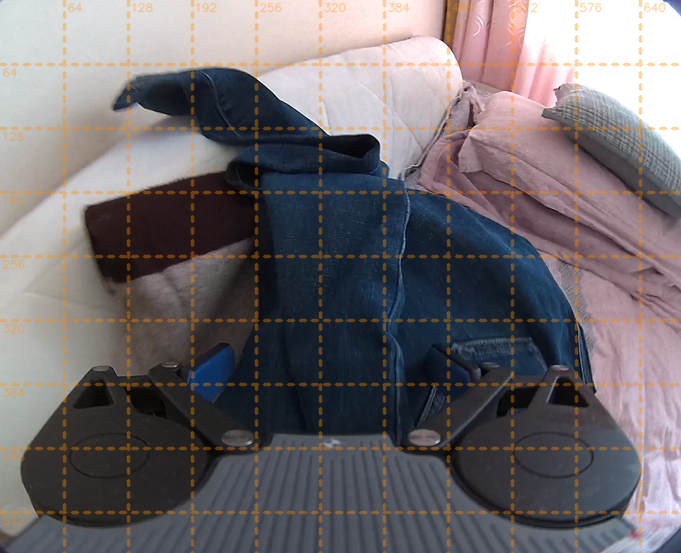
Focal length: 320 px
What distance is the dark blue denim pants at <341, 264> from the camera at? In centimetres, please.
15.9
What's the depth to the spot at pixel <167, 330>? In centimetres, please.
15.0
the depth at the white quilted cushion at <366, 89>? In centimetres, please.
42.9
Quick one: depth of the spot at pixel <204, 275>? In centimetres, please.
16.2
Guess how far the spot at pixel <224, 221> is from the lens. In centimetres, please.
18.0
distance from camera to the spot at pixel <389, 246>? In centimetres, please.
16.1
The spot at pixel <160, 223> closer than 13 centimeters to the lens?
No.
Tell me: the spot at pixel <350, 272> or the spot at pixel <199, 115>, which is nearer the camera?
spot at pixel <350, 272>
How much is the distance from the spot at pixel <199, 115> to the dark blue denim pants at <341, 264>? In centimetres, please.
18.5
